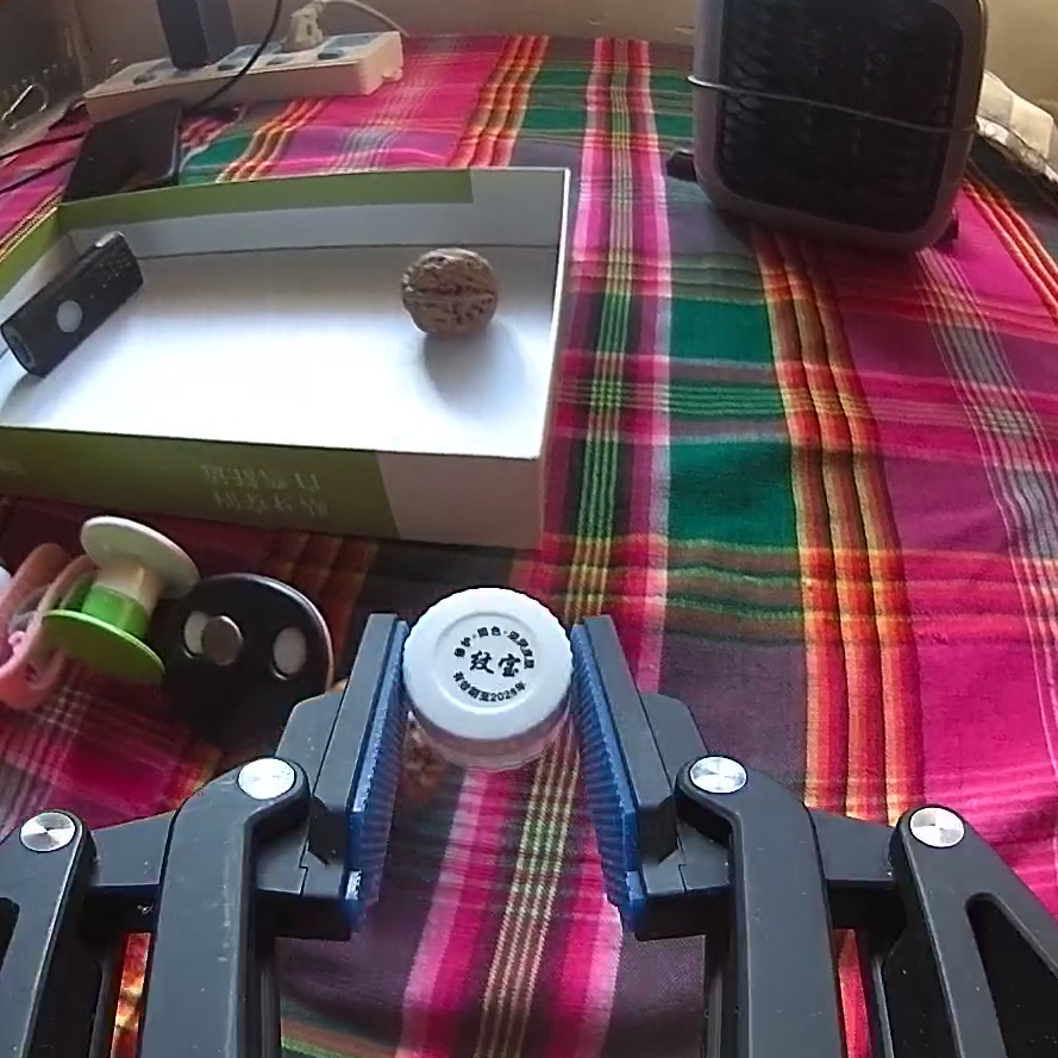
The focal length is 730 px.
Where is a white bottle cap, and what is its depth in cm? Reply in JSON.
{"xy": [489, 662], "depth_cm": 11.0}
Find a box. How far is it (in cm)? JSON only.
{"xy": [264, 382], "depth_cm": 24.1}
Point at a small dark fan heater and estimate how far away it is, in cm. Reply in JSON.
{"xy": [840, 44], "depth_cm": 21.6}
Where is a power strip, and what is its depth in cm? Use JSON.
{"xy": [351, 66], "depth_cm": 42.5}
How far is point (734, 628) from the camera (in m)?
0.167
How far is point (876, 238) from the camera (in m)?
0.262
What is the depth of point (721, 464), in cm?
20.1
